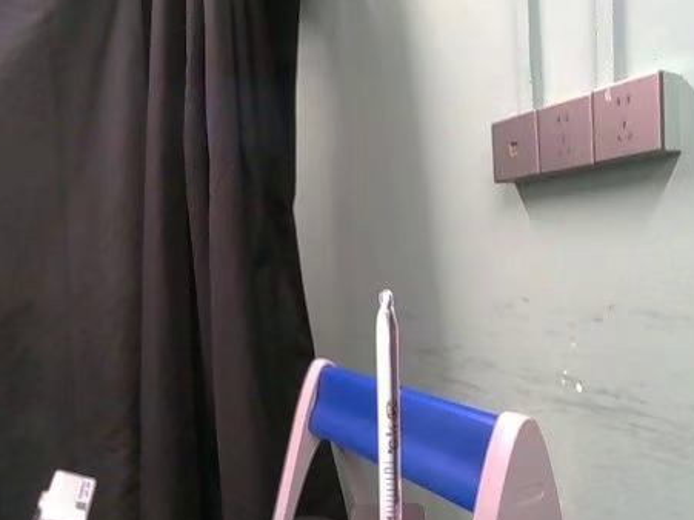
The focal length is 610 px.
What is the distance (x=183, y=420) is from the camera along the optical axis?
1.104 metres

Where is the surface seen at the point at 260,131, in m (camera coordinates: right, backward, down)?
(-0.159, -1.142, -0.236)

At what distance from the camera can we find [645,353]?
0.713m

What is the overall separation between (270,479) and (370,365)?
1.159 feet

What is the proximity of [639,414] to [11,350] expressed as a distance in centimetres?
112.2

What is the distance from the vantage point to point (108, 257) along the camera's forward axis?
1.190 meters

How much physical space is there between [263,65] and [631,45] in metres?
0.669

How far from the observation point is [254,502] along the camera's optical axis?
3.273 feet

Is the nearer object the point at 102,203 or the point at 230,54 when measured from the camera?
the point at 230,54

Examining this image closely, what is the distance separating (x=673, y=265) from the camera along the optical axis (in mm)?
684

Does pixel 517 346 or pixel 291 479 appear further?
pixel 517 346

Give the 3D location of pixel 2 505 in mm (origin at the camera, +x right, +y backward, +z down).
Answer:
(-687, -1168, 488)

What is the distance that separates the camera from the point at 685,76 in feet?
2.193

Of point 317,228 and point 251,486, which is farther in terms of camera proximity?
point 317,228

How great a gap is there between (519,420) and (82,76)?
1.154m

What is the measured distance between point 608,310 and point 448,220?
13.50 inches

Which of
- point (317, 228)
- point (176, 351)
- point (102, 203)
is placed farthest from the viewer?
point (317, 228)

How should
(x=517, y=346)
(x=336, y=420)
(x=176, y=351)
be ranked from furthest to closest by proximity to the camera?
(x=176, y=351), (x=517, y=346), (x=336, y=420)

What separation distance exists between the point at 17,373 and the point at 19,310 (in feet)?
0.412

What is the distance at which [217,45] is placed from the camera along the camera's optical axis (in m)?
1.059

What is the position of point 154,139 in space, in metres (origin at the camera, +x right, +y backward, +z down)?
(-0.357, -1.143, -0.223)

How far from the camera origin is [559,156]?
0.778 meters

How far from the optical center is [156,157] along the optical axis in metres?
1.137
